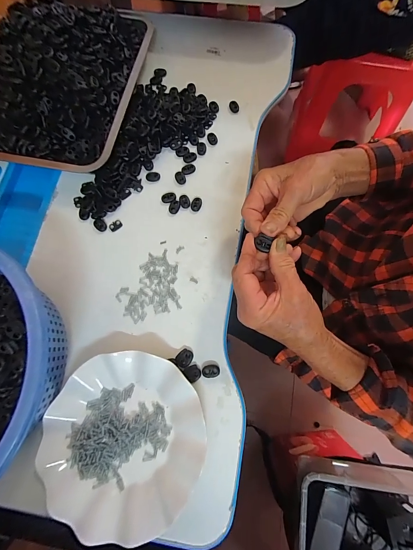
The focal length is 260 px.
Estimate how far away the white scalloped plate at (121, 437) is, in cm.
30.0
